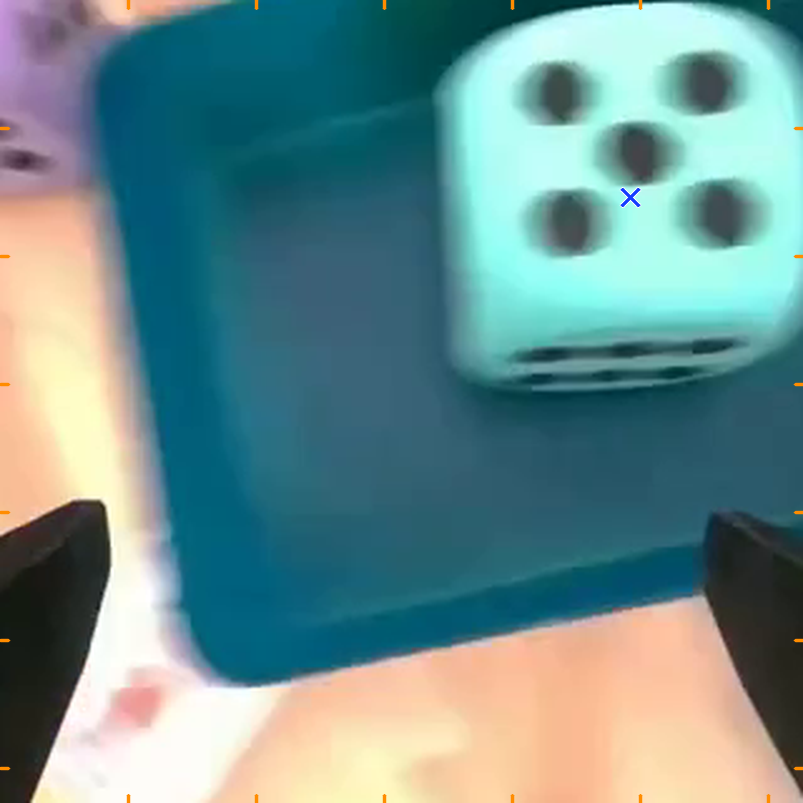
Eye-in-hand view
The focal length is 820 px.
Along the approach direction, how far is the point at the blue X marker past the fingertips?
About 90 millimetres.
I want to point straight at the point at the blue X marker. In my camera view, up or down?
Up.
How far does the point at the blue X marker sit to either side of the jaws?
Right 56 millimetres.
